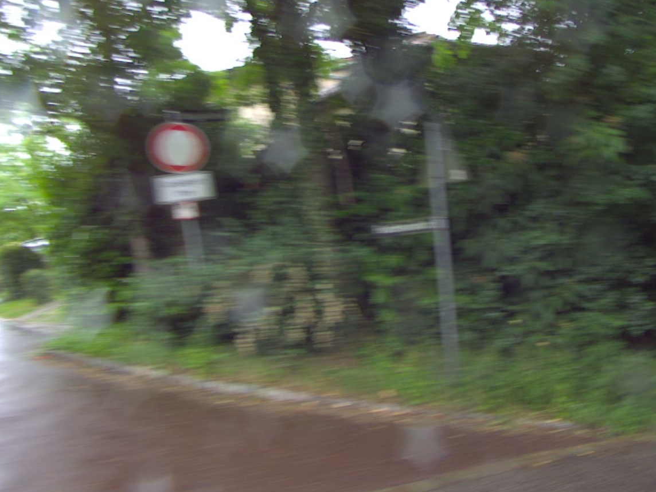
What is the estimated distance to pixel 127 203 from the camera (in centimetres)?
851

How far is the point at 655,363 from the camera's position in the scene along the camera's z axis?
6.72 m

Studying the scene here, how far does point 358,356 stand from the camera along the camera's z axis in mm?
6580

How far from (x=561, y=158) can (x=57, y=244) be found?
7.48 m

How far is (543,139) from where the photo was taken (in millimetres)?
7250

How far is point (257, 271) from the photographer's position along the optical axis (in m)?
6.01

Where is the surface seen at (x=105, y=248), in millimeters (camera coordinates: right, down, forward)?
(-3476, 27, 8700)

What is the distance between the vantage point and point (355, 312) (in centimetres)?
718

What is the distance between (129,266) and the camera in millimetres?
9034

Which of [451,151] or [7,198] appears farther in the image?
[7,198]

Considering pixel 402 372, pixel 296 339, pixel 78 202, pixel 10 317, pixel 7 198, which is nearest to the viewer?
pixel 402 372

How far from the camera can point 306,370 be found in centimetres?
615

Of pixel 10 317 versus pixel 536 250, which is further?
pixel 10 317

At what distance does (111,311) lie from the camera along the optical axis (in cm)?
831

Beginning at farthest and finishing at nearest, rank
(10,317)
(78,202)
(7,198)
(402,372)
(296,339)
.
1. (7,198)
2. (10,317)
3. (78,202)
4. (296,339)
5. (402,372)

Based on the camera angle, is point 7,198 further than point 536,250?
Yes

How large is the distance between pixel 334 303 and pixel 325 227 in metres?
0.88

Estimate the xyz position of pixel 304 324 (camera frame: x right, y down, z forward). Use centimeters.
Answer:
(-28, 88, 648)

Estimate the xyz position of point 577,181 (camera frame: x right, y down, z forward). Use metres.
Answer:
(2.80, -0.69, 6.50)

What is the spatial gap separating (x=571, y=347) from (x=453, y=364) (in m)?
1.76

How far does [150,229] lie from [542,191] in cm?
594

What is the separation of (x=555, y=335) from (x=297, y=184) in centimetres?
349

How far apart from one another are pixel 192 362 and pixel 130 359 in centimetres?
82
